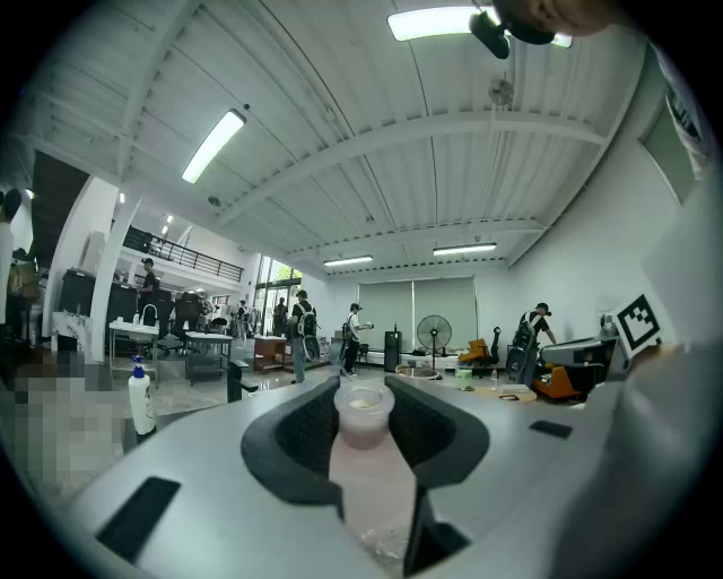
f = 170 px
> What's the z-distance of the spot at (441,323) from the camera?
about 3.83 m
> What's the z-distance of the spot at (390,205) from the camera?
about 2.50 m
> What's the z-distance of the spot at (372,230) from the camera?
about 3.22 m
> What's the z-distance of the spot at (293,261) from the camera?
about 4.60 m
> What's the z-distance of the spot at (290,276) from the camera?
about 6.01 m
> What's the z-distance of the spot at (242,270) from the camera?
about 6.11 m
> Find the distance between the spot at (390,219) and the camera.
about 2.86 m
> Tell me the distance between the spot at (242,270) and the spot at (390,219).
about 6.27 m
